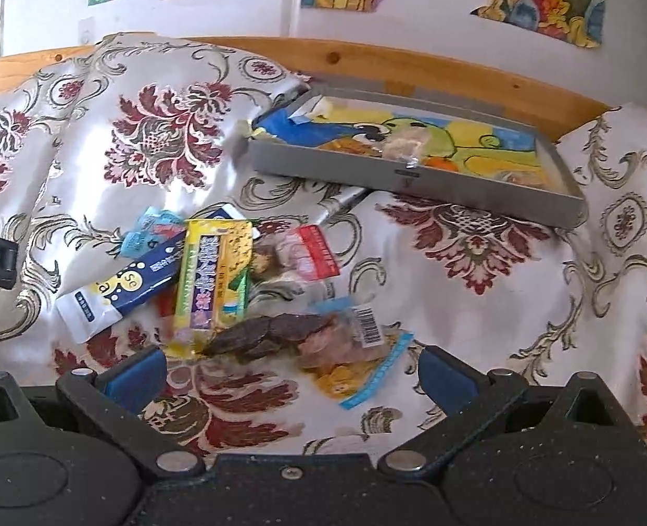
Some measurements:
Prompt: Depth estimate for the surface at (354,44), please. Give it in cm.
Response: around 53.5 centimeters

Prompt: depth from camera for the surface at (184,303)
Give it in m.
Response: around 0.263 meters

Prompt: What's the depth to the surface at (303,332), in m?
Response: around 0.257 meters

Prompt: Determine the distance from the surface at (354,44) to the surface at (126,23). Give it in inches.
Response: around 21.3 inches

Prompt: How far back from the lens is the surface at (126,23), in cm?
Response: around 66.7 centimeters

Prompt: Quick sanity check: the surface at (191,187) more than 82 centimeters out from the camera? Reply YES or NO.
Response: NO

